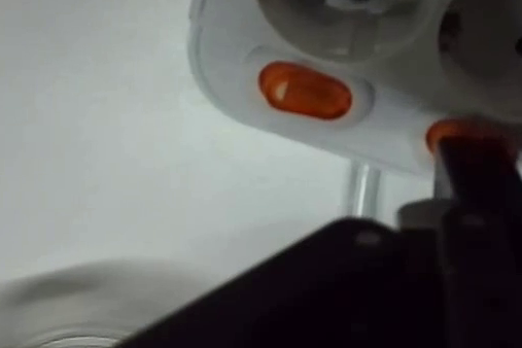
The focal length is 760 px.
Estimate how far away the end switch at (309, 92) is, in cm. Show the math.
Physical size ≈ 2.3 cm
Endpoints: (257, 79), (352, 104)
Size in pixels = √((352 − 257)² + (104 − 79)²) = 98 px
Depth = focal length × physical size ÷ size in pixels = 760 × 2.3 ÷ 98 = 17.8 cm
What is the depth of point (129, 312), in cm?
27.0
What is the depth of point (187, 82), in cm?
23.3
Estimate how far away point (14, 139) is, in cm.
24.5
